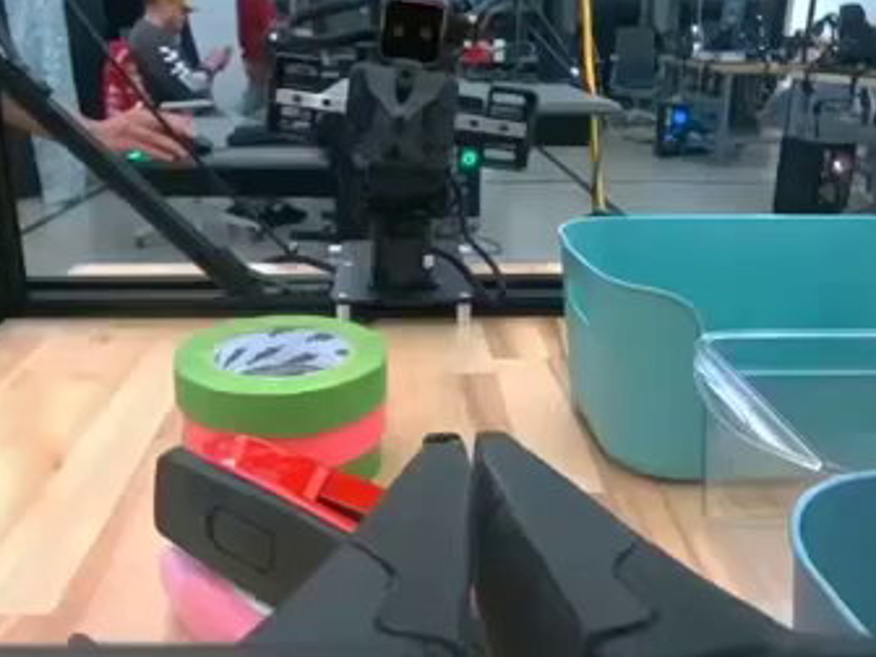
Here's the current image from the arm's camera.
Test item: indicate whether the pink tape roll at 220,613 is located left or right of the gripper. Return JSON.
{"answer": "left"}
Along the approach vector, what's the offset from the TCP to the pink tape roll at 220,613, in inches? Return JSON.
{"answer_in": 7.2}
